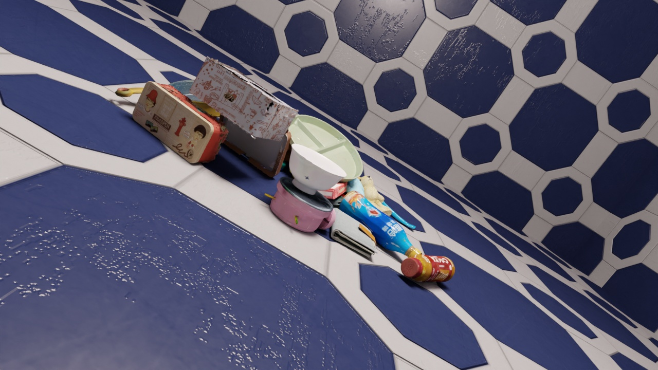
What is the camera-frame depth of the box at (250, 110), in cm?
97.2
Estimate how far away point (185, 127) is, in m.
0.857
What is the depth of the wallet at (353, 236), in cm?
98.7
